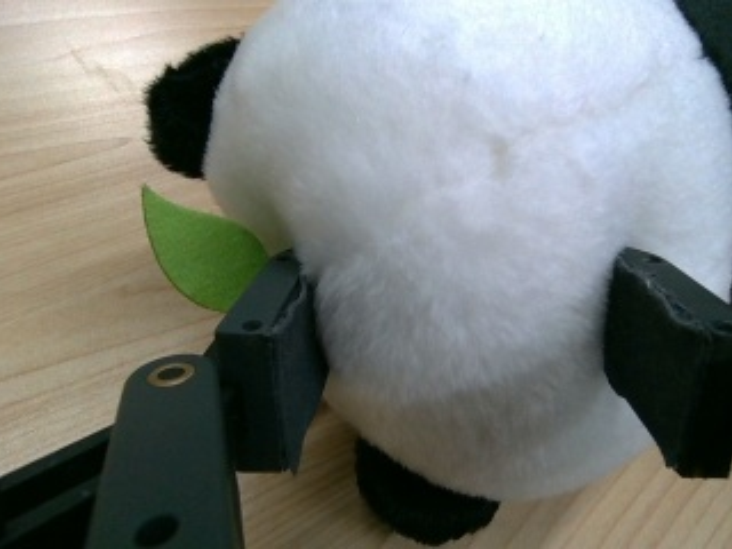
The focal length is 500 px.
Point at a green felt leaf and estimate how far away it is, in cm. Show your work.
Location: (202, 245)
Edge pixels: (173, 285), (209, 214)
Span in the image = √((209 − 173)² + (285 − 214)²) = 80 px
Physical span ≈ 1.9 cm
Depth = focal length × physical span / span in the image = 500 × 1.9 / 80 = 11.9 cm
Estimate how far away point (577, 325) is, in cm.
8.9
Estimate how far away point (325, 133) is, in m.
0.097
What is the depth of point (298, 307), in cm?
8.1
